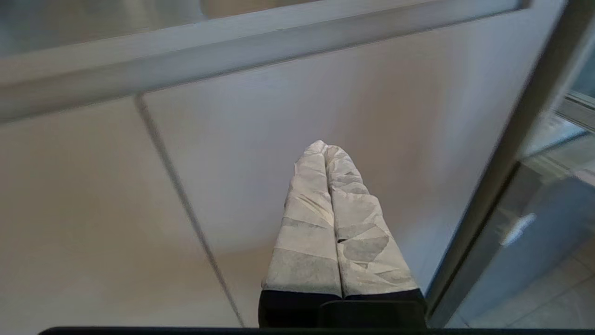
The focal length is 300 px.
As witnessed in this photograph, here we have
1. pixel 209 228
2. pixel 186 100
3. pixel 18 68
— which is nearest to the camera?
pixel 18 68

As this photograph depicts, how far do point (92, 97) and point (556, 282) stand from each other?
1.50 meters

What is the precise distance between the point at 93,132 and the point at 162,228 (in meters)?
0.12

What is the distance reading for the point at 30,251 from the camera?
0.868ft

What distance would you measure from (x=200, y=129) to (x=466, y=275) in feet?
2.43

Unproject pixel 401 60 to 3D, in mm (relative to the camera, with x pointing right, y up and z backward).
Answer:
(103, 109, -296)

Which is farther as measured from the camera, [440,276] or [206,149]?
[440,276]

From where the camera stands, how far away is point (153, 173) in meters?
0.27

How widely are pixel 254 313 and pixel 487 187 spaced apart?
0.46 m

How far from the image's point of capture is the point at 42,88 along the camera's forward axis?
19.6 cm

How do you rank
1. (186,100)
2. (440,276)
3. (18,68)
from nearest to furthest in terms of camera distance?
1. (18,68)
2. (186,100)
3. (440,276)

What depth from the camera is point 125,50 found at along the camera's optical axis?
0.623ft

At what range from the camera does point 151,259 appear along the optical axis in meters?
0.33

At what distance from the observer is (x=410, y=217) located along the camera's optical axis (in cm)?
48.3

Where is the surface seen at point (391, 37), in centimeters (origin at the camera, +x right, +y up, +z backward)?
(8.6, 12.3, -27.6)

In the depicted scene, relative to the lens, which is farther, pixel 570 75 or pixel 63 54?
pixel 570 75

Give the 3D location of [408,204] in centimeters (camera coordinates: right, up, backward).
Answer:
(16.8, -4.9, -45.5)

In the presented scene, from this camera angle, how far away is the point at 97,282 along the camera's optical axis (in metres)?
0.32

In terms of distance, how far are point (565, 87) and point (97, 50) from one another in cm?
56.6

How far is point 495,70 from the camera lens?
1.171 feet

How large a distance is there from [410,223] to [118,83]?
444mm

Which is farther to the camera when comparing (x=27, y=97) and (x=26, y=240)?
(x=26, y=240)

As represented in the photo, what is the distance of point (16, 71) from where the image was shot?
0.589ft
